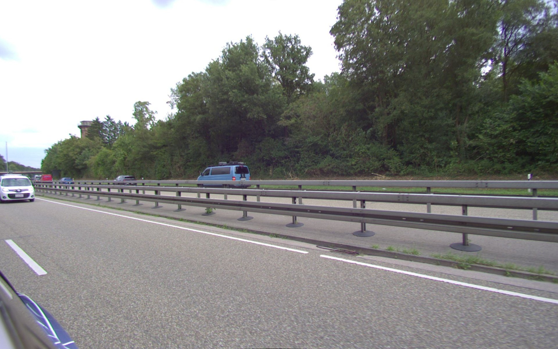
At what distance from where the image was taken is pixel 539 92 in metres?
18.2

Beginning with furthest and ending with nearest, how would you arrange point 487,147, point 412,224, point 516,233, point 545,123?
point 487,147
point 545,123
point 412,224
point 516,233

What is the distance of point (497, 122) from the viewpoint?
19.9 meters

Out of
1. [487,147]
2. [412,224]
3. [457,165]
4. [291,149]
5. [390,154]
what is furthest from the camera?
[291,149]

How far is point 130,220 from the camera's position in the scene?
1030cm

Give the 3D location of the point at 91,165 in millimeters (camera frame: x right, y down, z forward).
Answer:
(-46125, -1893, 73170)

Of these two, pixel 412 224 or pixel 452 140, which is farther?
pixel 452 140

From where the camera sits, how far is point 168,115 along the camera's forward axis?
46.1m

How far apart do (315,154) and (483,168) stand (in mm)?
13884

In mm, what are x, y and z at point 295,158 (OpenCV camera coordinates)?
(2298, -1589, 31733)

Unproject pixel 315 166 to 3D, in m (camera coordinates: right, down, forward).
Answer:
(4.00, -0.71, 28.65)

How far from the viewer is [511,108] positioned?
2100cm

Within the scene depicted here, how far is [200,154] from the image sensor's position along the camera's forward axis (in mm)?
43481

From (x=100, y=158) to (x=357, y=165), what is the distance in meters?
66.8

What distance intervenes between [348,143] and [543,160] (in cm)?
1703

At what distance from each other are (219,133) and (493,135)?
3150 cm

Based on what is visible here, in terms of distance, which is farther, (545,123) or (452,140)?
(452,140)

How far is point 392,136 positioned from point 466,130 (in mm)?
8267

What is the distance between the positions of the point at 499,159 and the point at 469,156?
279 cm

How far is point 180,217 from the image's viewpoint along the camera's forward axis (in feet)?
34.5

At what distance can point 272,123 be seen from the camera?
110 ft

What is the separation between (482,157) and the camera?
21726 mm

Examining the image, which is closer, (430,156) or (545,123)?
(545,123)
